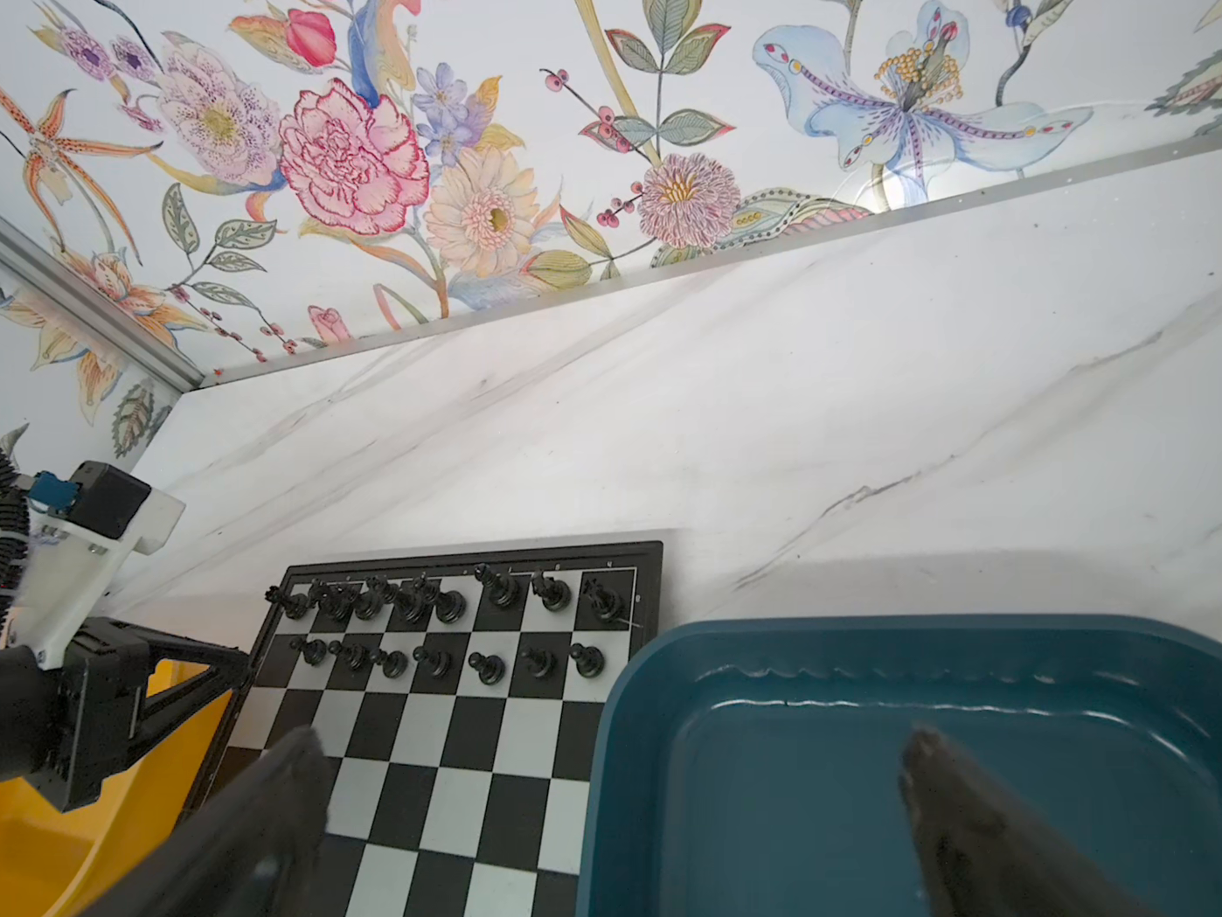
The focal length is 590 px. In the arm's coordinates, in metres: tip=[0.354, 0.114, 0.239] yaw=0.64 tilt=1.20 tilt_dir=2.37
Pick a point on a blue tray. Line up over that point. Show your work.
Blue tray: pixel (749, 867)
Spot straight below the gripper: (801, 882)
Error right in the picture ≈ -0.022 m
Error up in the picture ≈ 0.006 m
Picture right, in the arm's axes = (cos(yaw), sin(yaw)) = (cos(0.64), sin(0.64)) = (0.802, 0.597)
Picture up, in the arm's axes = (-sin(yaw), cos(yaw)) = (-0.597, 0.802)
Move = error right · picture right + error up · picture up = -0.022 · (0.802, 0.597) + 0.006 · (-0.597, 0.802) = (-0.021, -0.008) m
Target = tip + move = (0.354, 0.114) + (-0.021, -0.008) = (0.333, 0.106) m
Length of the move = √((-0.021)² + (-0.008)²) = 0.022 m
Already lined up (within 0.02 m)? 0.022 ≥ 0.02, so no
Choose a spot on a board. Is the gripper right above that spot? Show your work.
Board: pixel (452, 845)
Spot straight below the gripper: (801, 882)
Error right in the picture ≈ -0.169 m
Error up in the picture ≈ 0.020 m
Picture right, in the arm's axes = (cos(yaw), sin(yaw)) = (cos(0.64), sin(0.64)) = (0.802, 0.597)
Picture up, in the arm's axes = (-sin(yaw), cos(yaw)) = (-0.597, 0.802)
Move = error right · picture right + error up · picture up = -0.169 · (0.802, 0.597) + 0.020 · (-0.597, 0.802) = (-0.147, -0.085) m
Target = tip + move = (0.354, 0.114) + (-0.147, -0.085) = (0.207, 0.029) m
Length of the move = √((-0.147)² + (-0.085)²) = 0.170 m
Lined up (within 0.02 m)? 0.170 ≥ 0.02, so no
